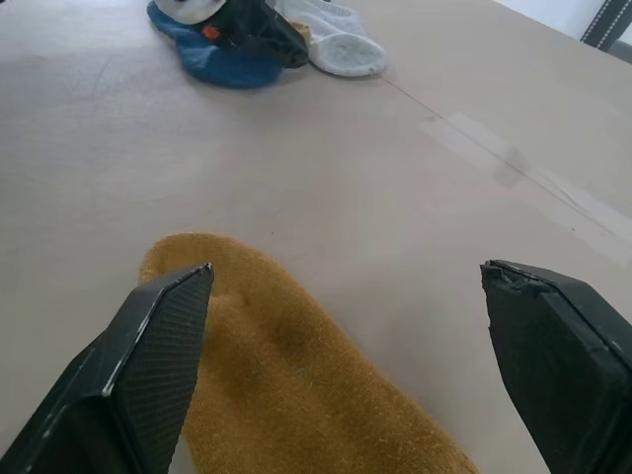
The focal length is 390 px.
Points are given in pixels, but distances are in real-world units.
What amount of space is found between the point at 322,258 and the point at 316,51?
22.8cm

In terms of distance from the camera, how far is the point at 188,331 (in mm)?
84

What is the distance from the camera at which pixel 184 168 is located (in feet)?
0.744

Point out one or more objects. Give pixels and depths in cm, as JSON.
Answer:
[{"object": "lone sock", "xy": [295, 394], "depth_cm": 13.4}]

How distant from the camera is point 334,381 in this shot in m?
0.139

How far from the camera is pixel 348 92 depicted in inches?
12.77

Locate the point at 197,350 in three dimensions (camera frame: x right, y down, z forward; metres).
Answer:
(-0.026, 0.026, 0.089)

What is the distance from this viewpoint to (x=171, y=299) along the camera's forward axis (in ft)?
0.248

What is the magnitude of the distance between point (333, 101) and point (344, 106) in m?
0.010

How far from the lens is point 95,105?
25.3 cm

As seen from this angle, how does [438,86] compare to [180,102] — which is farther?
[438,86]

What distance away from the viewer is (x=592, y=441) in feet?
0.197

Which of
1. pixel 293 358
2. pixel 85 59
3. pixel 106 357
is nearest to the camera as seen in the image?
pixel 106 357

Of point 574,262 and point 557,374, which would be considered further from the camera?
point 574,262

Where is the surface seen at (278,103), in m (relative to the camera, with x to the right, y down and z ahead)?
(-0.024, -0.101, 0.295)

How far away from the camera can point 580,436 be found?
6.2 centimetres

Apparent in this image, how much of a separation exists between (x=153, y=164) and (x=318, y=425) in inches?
6.69
